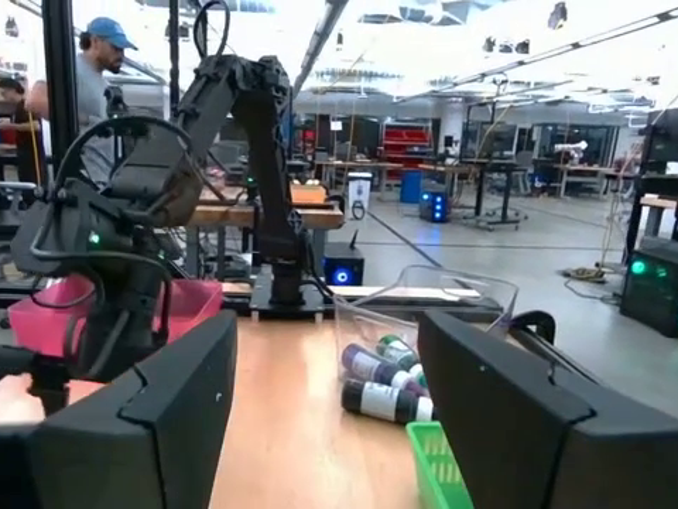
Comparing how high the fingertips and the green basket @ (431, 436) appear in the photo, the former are higher.
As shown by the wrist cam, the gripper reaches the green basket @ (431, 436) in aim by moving down.
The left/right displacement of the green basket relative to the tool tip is 4.3 inches right.
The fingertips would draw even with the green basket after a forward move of 8.5 inches.
